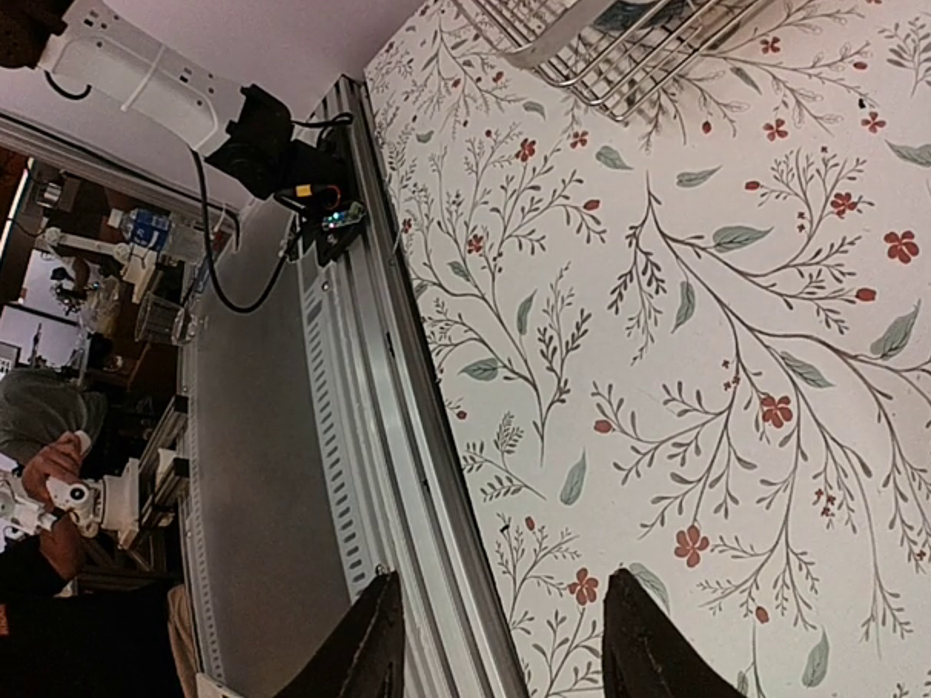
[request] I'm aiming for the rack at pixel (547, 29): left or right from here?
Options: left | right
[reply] right
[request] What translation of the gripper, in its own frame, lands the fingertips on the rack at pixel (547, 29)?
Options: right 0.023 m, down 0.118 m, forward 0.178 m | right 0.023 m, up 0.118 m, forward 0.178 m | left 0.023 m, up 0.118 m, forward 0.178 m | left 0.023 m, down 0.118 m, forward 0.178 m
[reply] right 0.023 m, up 0.118 m, forward 0.178 m
